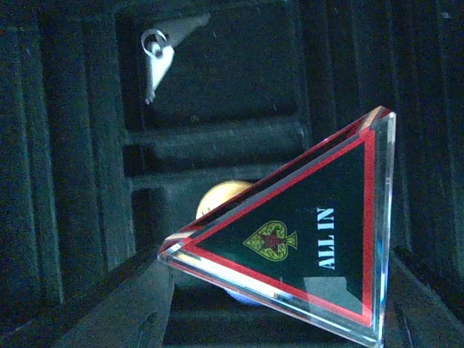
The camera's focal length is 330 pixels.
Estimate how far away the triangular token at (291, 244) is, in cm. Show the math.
Physical size ≈ 5.1 cm
Endpoints: (267, 305), (336, 133)
Size in the image = √((336 - 267)² + (305 - 133)²) = 185 px
Depth = focal length × physical size / size in the image = 330 × 5.1 / 185 = 9.1 cm
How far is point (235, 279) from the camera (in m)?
0.089
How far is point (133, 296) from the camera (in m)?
0.070
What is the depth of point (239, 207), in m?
0.085
